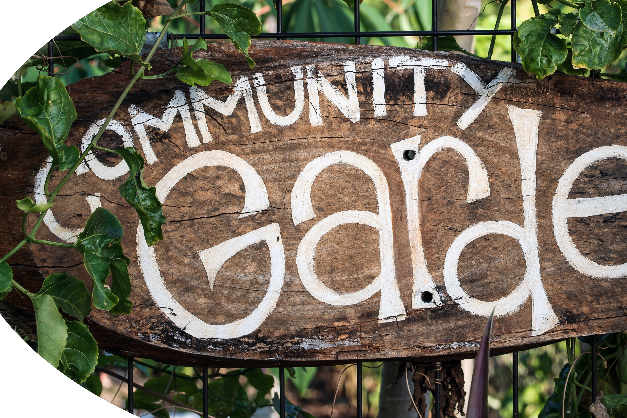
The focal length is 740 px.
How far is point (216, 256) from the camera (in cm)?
67.6
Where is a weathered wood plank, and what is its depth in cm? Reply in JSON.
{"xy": [427, 212], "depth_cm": 69.0}
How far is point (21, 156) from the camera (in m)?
0.663
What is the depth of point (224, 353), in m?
0.669
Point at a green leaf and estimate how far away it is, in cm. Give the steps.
Location: (142, 196)
Opposite edges: (125, 148), (157, 241)
Apparent size = √((157 − 125)² + (241 − 148)²) = 98 px
Actual size ≈ 7.8 cm
Depth = focal length × actual size / apparent size = 740 × 7.8 / 98 = 58.9 cm
